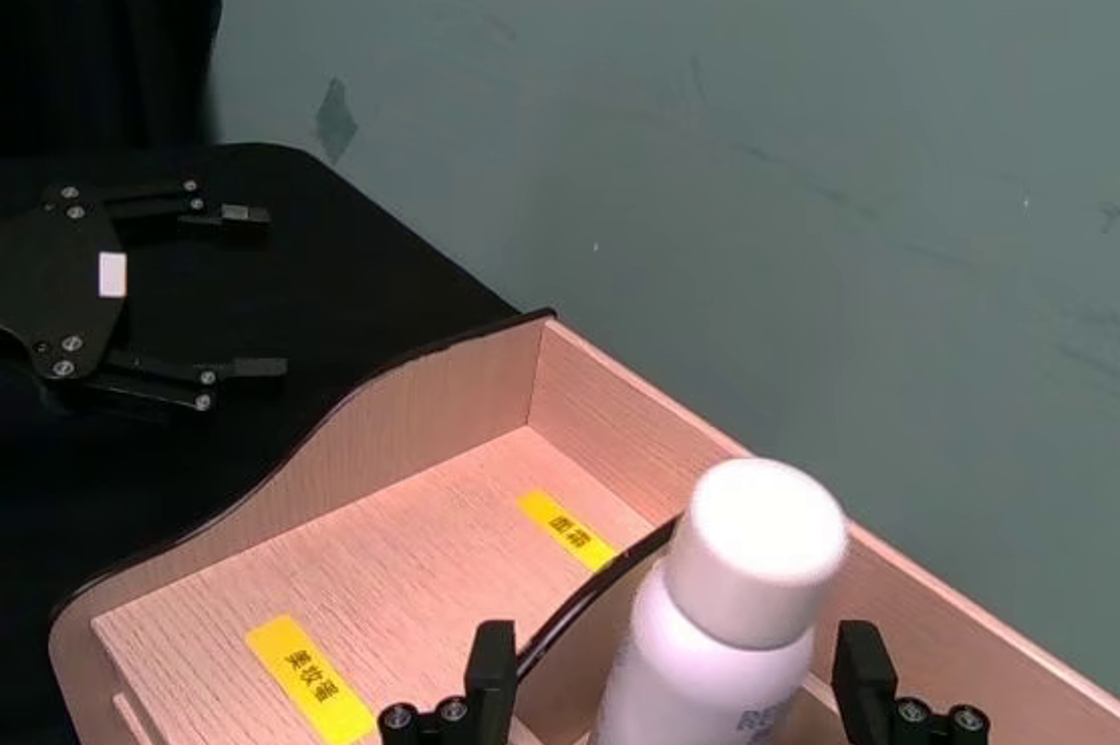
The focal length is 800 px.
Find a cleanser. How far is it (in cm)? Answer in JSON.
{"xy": [728, 655], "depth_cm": 16.9}
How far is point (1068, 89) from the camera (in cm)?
31.5
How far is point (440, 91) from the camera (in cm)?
59.2
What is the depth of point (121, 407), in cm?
27.2
